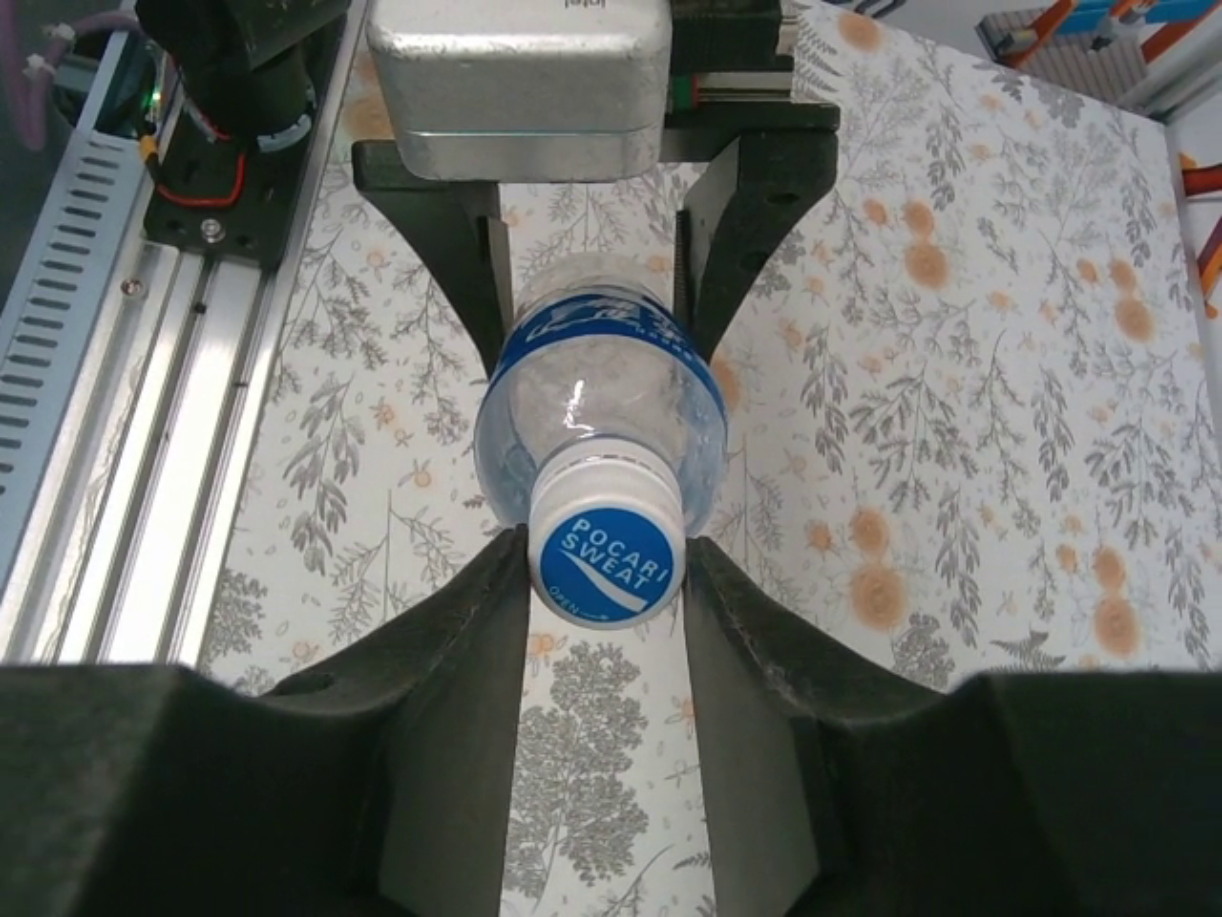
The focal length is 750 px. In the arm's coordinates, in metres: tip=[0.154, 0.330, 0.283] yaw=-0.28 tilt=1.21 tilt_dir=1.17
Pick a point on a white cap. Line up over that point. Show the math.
White cap: pixel (608, 549)
Spot straight below the gripper: (605, 552)
Offset right in the image ≈ -0.003 m
Offset up in the image ≈ -0.002 m
Image right, in the arm's axes = (cos(yaw), sin(yaw)) = (cos(-0.28), sin(-0.28)) = (0.961, -0.276)
Image up, in the arm's axes = (-sin(yaw), cos(yaw)) = (0.276, 0.961)
Move = offset right * image right + offset up * image up = -0.003 * (0.961, -0.276) + (-0.002) * (0.276, 0.961) = (-0.003, -0.001) m
New position = tip + move = (0.154, 0.330) + (-0.003, -0.001) = (0.151, 0.329) m
Distance to move = sqrt((-0.003)^2 + (-0.001)^2) = 0.003 m
Lined up before the move (within 0.02 m)? 0.003 < 0.02, so yes
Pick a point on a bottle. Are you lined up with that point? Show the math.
Bottle: pixel (600, 425)
Spot straight below the gripper: (605, 552)
Offset right in the image ≈ 0.000 m
Offset up in the image ≈ 0.027 m
Image right, in the arm's axes = (cos(yaw), sin(yaw)) = (cos(-0.28), sin(-0.28)) = (0.961, -0.276)
Image up, in the arm's axes = (-sin(yaw), cos(yaw)) = (0.276, 0.961)
Move = offset right * image right + offset up * image up = 0.000 * (0.961, -0.276) + 0.027 * (0.276, 0.961) = (0.007, 0.026) m
New position = tip + move = (0.154, 0.330) + (0.007, 0.026) = (0.161, 0.356) m
Distance to move = sqrt(0.007^2 + 0.026^2) = 0.027 m
Lined up (within 0.02 m)? 0.027 >= 0.02, so no
